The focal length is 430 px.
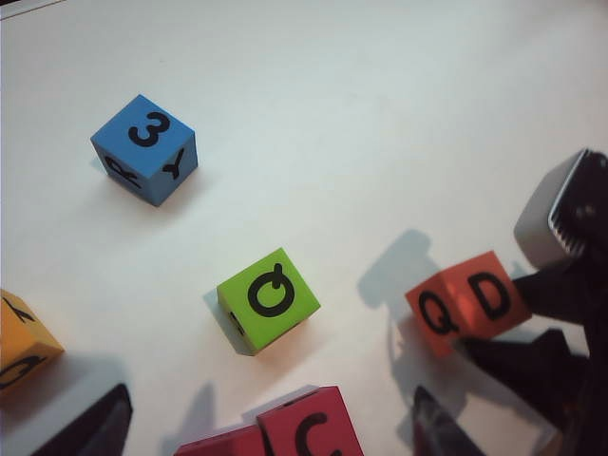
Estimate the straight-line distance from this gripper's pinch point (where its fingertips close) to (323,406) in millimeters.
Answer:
190

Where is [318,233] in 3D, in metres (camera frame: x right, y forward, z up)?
(0.006, 0.363, -0.003)

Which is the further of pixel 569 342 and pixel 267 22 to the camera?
pixel 267 22

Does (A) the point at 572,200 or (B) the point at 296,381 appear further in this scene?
(B) the point at 296,381

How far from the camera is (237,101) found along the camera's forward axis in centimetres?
39.3

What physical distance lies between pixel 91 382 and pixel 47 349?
4.0cm

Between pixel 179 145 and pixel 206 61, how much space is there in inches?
5.14

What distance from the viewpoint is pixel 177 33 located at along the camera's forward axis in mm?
405

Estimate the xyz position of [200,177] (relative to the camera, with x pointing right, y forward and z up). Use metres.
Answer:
(-0.093, 0.361, 0.044)

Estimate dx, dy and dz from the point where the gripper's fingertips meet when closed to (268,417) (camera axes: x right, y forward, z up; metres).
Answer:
(-0.017, 0.166, -0.076)

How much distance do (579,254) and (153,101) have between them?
0.338 meters

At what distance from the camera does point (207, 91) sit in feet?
1.279

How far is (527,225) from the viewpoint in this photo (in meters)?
0.202

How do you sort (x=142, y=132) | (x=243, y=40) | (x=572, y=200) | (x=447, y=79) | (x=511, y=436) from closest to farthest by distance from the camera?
(x=572, y=200)
(x=142, y=132)
(x=511, y=436)
(x=243, y=40)
(x=447, y=79)

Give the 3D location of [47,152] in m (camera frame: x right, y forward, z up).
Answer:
(-0.209, 0.342, 0.061)

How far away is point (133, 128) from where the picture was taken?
12.17 inches

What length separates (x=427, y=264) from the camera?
0.373m

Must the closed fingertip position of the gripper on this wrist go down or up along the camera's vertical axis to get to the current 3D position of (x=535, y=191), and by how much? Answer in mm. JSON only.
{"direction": "up", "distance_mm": 57}

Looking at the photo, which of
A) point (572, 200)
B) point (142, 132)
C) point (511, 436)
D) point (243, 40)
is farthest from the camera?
point (243, 40)

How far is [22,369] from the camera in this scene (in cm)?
26.5

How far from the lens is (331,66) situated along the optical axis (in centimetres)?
42.7

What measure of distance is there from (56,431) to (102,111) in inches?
9.65

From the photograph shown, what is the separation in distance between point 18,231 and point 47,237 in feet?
0.068

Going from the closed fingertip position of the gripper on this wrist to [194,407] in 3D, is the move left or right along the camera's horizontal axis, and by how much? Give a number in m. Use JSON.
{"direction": "left", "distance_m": 0.072}

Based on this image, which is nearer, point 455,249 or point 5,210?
point 5,210

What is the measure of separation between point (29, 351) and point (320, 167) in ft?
0.827

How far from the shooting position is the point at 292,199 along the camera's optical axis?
0.370m
